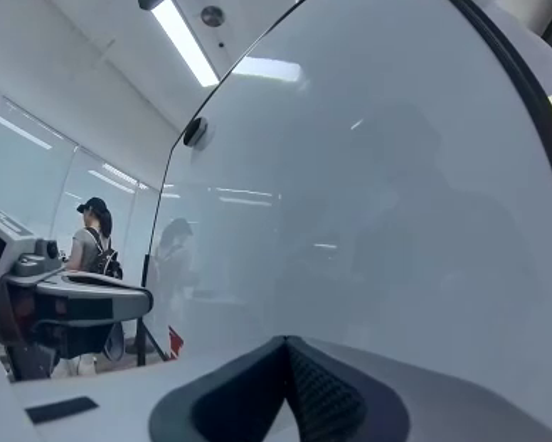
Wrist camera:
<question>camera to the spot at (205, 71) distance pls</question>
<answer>I'd estimate 71.5 inches.</answer>
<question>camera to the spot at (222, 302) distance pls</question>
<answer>I'd estimate 13.3 inches.</answer>
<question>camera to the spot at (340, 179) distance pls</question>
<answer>I'd estimate 8.3 inches.</answer>
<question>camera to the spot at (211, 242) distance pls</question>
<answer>I'd estimate 16.4 inches.</answer>
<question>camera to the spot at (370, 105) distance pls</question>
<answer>I'd estimate 7.8 inches.</answer>
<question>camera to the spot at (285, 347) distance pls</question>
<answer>I'd estimate 3.9 inches.</answer>
